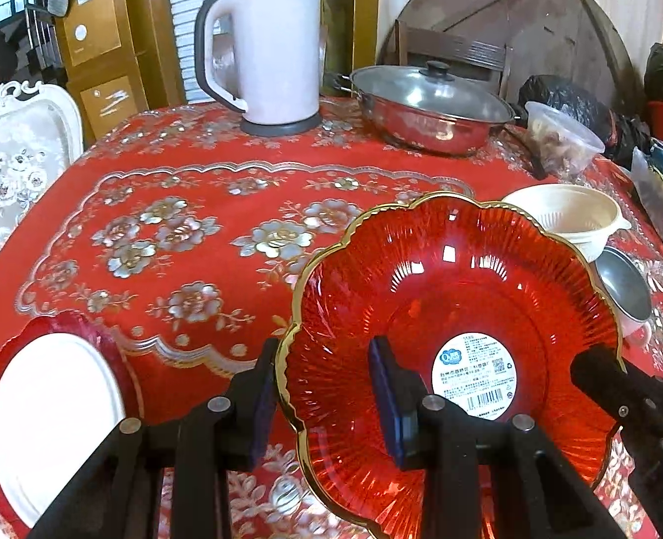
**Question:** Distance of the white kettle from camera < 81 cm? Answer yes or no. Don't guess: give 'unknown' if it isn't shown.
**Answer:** Yes

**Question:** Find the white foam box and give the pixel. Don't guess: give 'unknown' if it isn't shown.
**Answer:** unknown

